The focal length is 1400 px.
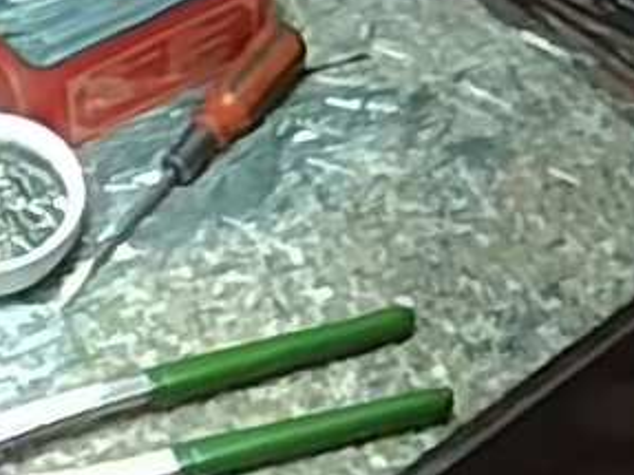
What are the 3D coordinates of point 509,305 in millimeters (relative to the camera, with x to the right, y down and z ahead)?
(71, 26, 527)

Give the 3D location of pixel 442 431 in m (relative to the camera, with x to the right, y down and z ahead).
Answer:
(0.044, 0.067, 0.487)

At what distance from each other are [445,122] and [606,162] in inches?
2.64

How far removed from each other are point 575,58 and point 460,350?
200 mm

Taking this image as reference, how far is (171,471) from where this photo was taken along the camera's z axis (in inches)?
17.94

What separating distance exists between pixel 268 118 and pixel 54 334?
135mm

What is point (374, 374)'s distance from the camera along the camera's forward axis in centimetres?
50.1

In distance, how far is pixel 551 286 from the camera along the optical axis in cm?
53.4

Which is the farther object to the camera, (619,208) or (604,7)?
(604,7)

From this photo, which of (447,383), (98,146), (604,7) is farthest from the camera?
(604,7)

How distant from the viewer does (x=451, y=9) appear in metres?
0.63

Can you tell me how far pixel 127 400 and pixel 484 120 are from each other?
205 millimetres

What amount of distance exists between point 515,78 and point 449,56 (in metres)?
0.03

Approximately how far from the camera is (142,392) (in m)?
0.47

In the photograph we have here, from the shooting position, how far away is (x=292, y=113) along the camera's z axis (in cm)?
57.8

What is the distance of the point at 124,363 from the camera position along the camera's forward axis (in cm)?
49.1

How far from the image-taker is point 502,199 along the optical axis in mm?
561

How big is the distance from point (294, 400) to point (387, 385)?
0.03 metres

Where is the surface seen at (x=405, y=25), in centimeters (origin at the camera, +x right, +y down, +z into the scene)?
(3.8, -9.2, 62.2)

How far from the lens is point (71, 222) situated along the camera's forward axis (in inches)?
20.07

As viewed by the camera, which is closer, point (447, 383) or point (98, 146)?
point (447, 383)

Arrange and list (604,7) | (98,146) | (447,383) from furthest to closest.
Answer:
(604,7) > (98,146) > (447,383)
